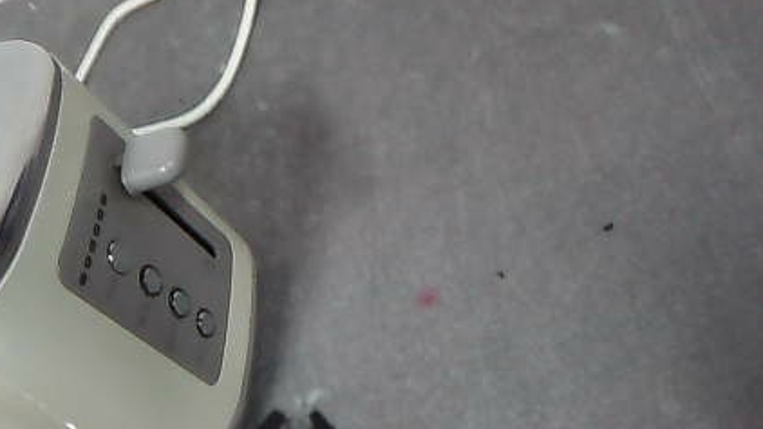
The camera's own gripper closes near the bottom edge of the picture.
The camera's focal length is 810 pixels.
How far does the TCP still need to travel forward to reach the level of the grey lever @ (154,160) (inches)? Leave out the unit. 8.2
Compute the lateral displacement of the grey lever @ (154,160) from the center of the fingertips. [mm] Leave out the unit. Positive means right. -62
